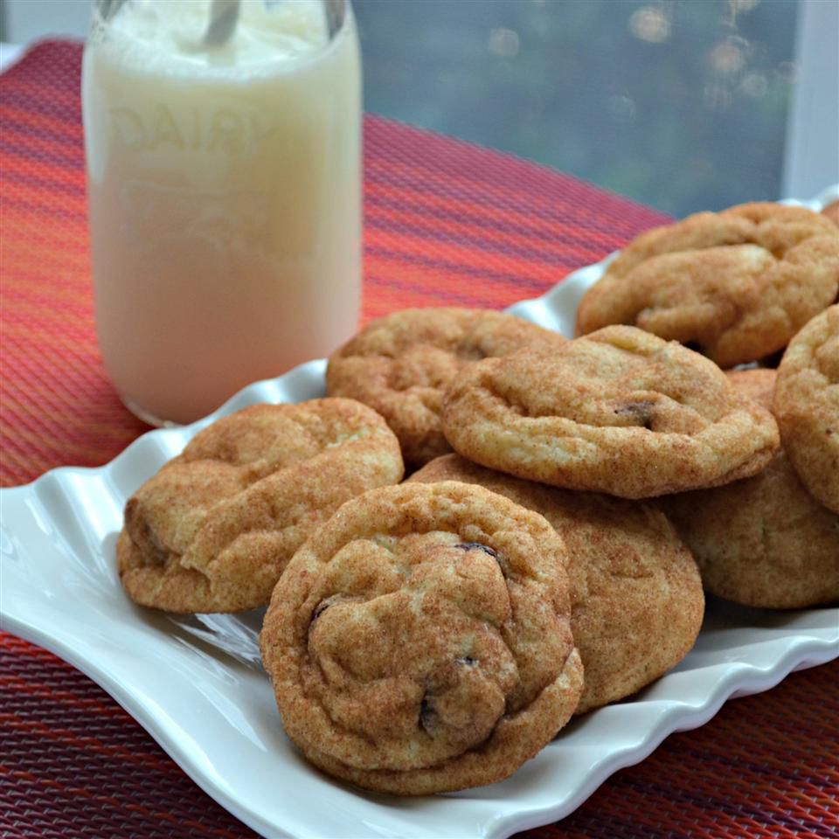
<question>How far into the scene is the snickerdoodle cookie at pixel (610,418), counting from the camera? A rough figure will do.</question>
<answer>The photo places the snickerdoodle cookie at pixel (610,418) at a depth of 46 centimeters.</answer>
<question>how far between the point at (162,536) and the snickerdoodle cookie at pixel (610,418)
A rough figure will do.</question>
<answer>Between the point at (162,536) and the snickerdoodle cookie at pixel (610,418), the distance is 11 centimeters.</answer>
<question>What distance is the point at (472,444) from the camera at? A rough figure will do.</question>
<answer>In camera coordinates, the point at (472,444) has a depth of 46 centimeters.</answer>
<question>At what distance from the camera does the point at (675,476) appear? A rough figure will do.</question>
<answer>Looking through the camera, the point at (675,476) is about 45 centimeters away.</answer>
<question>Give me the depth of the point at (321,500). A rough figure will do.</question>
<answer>The depth at the point at (321,500) is 47 centimeters.</answer>
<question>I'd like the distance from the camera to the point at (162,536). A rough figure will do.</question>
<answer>From the viewpoint of this photo, the point at (162,536) is 47 centimeters away.</answer>
